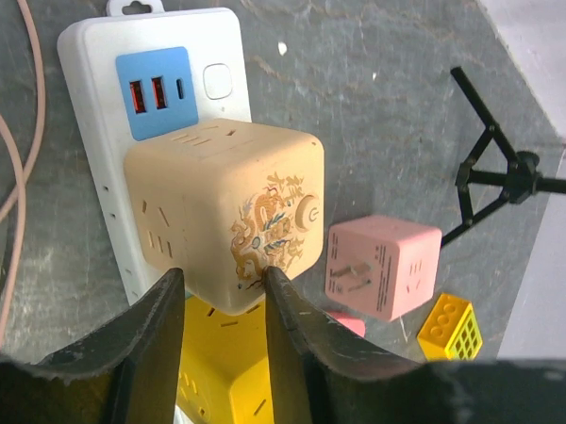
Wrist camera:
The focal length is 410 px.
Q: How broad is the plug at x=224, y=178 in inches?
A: roughly 3.0 inches
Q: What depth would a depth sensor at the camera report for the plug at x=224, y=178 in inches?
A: roughly 4.9 inches
